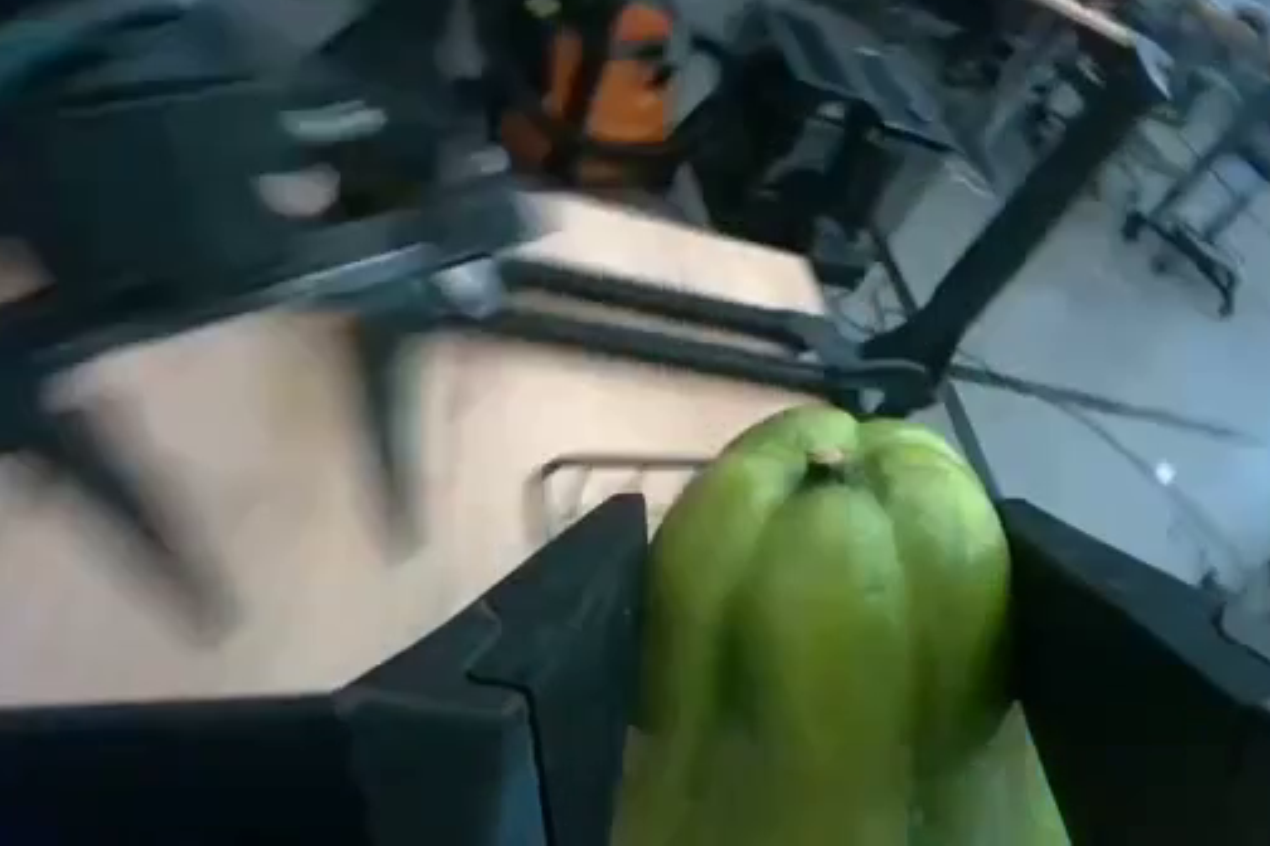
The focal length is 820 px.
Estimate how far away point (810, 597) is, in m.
0.08
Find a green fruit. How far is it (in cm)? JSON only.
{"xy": [830, 585], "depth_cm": 8.1}
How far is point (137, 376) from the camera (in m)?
0.42
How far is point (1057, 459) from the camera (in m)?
2.42
